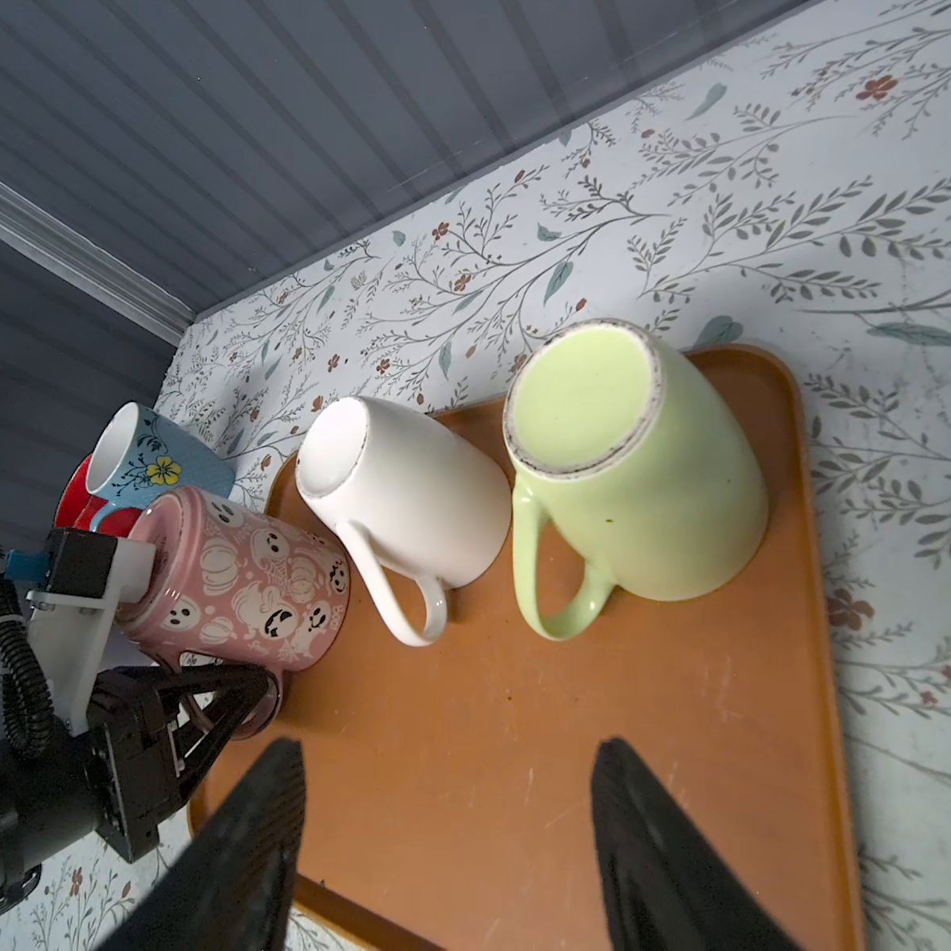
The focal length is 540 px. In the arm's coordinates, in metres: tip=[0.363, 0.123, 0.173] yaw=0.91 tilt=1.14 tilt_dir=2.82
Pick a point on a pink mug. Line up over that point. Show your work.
Pink mug: at (242, 589)
Going straight down, the gripper lands at: (697, 802)
Error right in the picture ≈ -0.208 m
Error up in the picture ≈ 0.100 m
Picture right, in the arm's axes = (cos(yaw), sin(yaw)) = (cos(0.91), sin(0.91)) = (0.614, 0.790)
Picture up, in the arm's axes = (-sin(yaw), cos(yaw)) = (-0.790, 0.614)
Move = error right · picture right + error up · picture up = -0.208 · (0.614, 0.790) + 0.100 · (-0.790, 0.614) = (-0.207, -0.103) m
Goal = tip + move = (0.363, 0.123) + (-0.207, -0.103) = (0.156, 0.020) m
Length of the move = √((-0.207)² + (-0.103)²) = 0.231 m
Lined up to begin with (within 0.02 m)? 0.231 ≥ 0.02, so no
